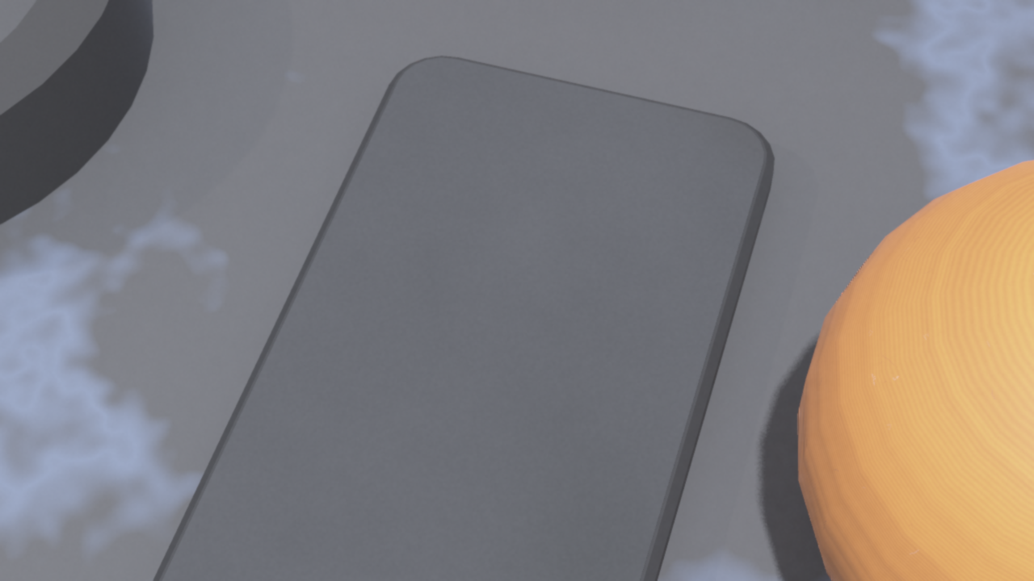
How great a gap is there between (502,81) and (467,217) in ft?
0.103

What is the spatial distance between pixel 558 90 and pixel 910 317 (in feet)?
0.359

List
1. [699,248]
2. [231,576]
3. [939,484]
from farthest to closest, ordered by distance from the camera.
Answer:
[699,248] > [231,576] > [939,484]

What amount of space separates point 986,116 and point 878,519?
12.3 centimetres

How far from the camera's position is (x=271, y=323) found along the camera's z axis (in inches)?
10.88

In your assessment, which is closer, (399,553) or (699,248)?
(399,553)

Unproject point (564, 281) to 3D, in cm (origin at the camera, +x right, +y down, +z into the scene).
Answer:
(0.8, -0.2, 27.0)

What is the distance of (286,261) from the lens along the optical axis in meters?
0.284

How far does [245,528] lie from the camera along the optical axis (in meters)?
0.246

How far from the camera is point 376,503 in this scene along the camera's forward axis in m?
0.247

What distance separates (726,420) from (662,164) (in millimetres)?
48

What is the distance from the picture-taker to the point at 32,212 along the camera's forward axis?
29.1cm

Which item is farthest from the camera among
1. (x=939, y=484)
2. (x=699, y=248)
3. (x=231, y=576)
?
(x=699, y=248)

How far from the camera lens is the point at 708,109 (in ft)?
0.988

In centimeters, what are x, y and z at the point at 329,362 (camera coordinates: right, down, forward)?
(-3.0, 1.2, 26.2)

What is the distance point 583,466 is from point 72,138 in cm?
11.2

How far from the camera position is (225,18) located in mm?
317

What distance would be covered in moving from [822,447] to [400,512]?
69 millimetres

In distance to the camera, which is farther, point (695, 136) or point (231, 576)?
point (695, 136)

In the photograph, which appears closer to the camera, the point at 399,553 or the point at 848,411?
the point at 848,411

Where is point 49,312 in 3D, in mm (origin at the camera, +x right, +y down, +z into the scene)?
(-80, 4, 279)

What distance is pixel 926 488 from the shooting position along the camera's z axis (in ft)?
0.630

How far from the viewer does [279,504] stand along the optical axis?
248 mm
